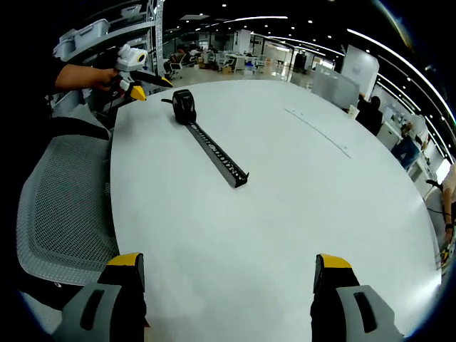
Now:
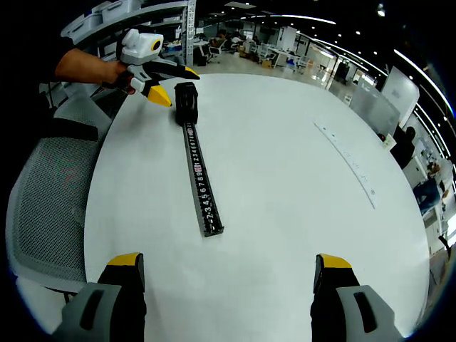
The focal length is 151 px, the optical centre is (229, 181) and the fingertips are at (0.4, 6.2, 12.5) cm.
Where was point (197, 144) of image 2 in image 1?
[207, 136]
